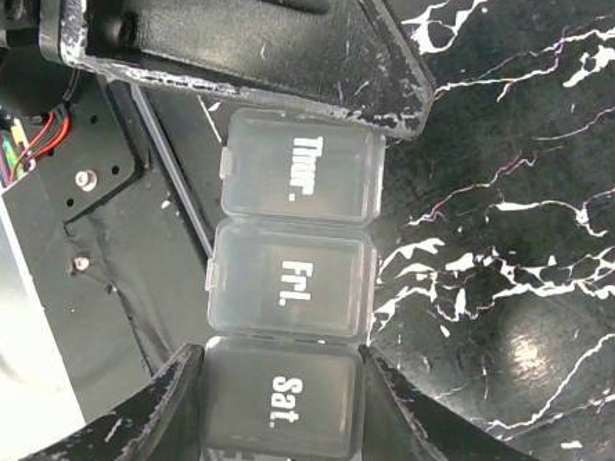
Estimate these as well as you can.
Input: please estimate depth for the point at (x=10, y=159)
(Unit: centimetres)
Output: Approx. 38.7 cm
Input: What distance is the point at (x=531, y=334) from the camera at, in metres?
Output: Approx. 0.266 m
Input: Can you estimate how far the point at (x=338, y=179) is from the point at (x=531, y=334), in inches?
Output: Approx. 7.4 in
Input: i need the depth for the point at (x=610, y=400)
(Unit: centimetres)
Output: Approx. 25.2 cm
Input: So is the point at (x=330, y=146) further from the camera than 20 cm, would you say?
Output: No
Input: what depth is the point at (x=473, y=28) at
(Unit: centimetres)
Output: Approx. 29.1 cm
